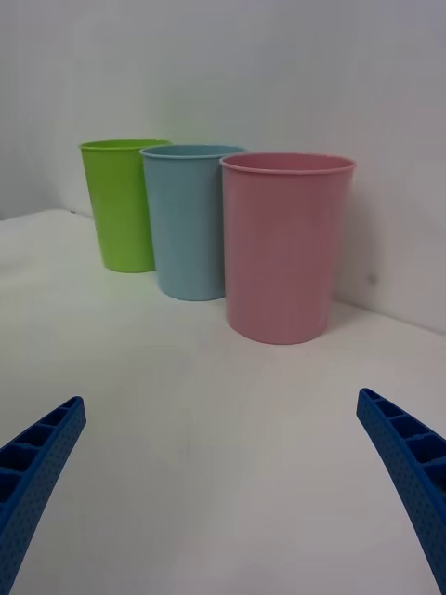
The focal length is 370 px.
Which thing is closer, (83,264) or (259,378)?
(259,378)

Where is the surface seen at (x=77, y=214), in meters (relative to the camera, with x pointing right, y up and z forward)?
(-0.409, 0.249, 1.054)

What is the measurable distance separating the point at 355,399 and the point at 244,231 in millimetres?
225

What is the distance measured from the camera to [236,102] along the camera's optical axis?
584 mm

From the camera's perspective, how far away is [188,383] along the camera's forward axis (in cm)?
41.8

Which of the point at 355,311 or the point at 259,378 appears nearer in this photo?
the point at 259,378

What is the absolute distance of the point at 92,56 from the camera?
771mm

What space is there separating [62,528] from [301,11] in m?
0.628

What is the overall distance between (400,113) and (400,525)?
0.442 meters

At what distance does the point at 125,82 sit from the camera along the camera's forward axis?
731 mm

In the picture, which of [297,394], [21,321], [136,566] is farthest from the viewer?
[21,321]

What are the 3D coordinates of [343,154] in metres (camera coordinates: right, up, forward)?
(0.173, 0.203, 0.505)

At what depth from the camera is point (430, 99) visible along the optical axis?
417 millimetres

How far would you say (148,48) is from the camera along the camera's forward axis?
663 millimetres

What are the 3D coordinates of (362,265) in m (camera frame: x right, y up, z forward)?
(0.216, 0.053, 0.549)

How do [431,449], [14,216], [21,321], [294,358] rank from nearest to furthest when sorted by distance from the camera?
[431,449] → [294,358] → [21,321] → [14,216]

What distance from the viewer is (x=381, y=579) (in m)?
0.243

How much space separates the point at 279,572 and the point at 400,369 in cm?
27.8

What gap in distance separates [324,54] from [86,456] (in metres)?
0.551

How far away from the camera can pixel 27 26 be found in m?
0.884

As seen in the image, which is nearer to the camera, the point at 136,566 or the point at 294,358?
the point at 136,566

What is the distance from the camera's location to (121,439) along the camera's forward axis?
0.349 m

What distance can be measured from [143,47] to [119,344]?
1.828ft
